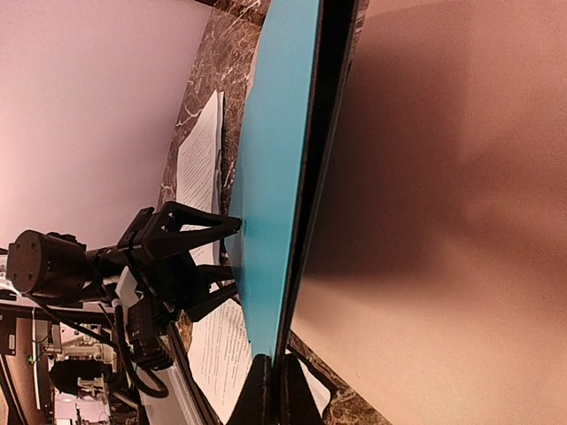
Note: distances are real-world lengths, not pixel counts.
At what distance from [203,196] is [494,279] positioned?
1.353ft

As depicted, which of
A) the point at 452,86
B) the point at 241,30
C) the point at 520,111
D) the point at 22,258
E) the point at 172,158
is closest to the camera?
the point at 520,111

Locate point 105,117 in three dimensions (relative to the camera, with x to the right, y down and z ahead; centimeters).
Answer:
(-44.0, -24.9, 67.8)

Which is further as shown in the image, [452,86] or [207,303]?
[207,303]

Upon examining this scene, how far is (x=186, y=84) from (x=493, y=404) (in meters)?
0.86

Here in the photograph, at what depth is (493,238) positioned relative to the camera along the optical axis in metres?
0.13

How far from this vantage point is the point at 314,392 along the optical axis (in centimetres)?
21.5

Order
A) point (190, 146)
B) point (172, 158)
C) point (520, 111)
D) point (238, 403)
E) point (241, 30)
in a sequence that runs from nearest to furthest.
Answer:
point (238, 403), point (520, 111), point (241, 30), point (190, 146), point (172, 158)

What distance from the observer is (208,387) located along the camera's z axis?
38.7cm

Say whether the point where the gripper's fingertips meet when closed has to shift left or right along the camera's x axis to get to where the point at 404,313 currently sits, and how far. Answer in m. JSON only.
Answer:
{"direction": "right", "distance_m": 0.077}

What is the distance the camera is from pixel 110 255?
256 mm

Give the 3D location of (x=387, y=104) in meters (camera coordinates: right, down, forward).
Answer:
(0.078, -0.076, 0.193)

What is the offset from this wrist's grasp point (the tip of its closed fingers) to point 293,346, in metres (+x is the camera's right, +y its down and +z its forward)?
(0.016, 0.065, 0.156)

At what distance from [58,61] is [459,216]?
0.86 meters

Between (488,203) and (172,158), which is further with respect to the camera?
(172,158)

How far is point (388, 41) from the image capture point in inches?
7.69

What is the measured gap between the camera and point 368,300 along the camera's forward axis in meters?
0.19

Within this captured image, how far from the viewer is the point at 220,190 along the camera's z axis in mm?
422

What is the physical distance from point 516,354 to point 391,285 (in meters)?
0.09

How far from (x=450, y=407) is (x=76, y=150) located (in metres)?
0.86

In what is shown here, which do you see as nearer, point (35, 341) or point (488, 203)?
point (488, 203)

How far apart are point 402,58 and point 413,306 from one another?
16.7cm

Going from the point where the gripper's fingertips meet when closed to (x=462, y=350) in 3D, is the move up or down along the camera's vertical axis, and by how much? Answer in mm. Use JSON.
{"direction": "down", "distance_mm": 21}

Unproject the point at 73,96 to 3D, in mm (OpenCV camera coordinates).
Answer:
(-515, -298, 616)

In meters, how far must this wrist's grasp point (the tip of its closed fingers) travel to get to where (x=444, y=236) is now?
0.12

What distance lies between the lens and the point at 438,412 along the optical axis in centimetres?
13.0

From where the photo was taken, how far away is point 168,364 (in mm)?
191
